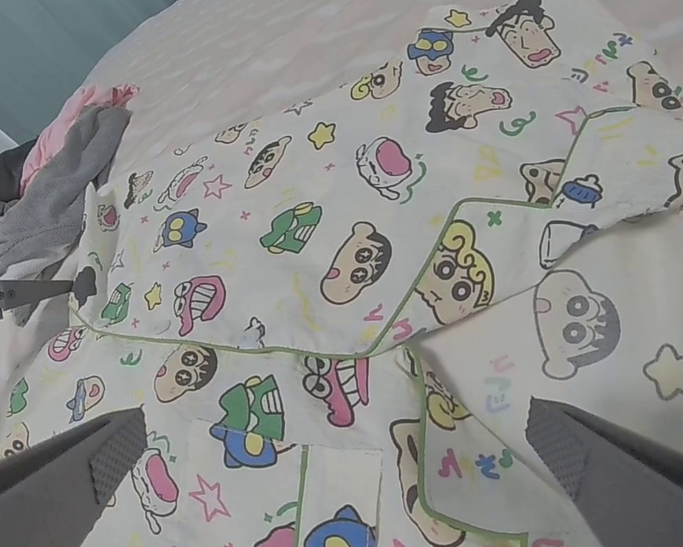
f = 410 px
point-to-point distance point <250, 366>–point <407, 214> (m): 0.127
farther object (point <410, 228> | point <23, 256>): point <23, 256>
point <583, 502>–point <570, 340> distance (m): 0.099
